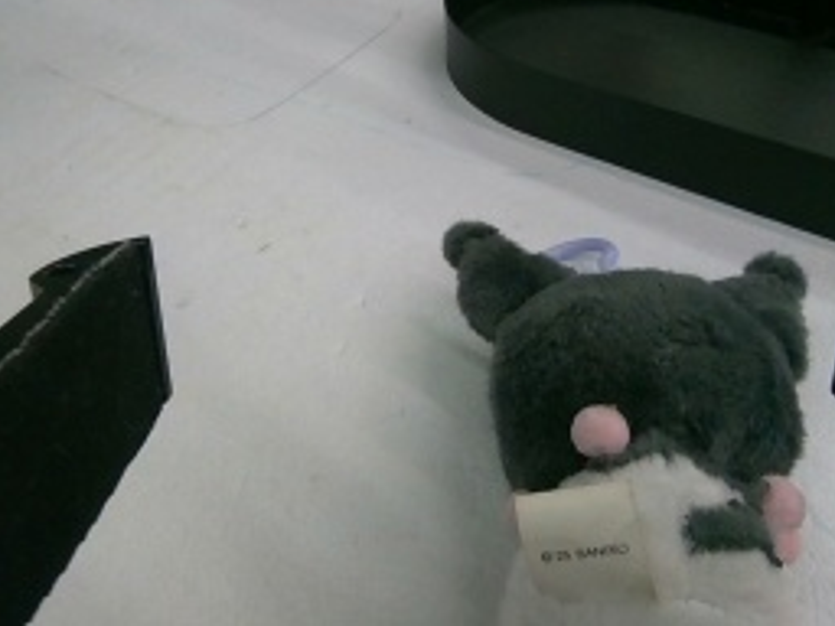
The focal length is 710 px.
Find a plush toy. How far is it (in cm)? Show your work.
Position in the image: (647, 357)
Edge pixels: (497, 423), (800, 423)
Apparent span = 800 - 497 = 303 px
Actual span ≈ 5.9 cm
Depth = focal length * actual span / apparent span = 710 * 5.9 / 303 = 13.8 cm
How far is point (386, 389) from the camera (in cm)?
19.3
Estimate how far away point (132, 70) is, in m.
0.33
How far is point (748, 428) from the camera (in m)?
0.13
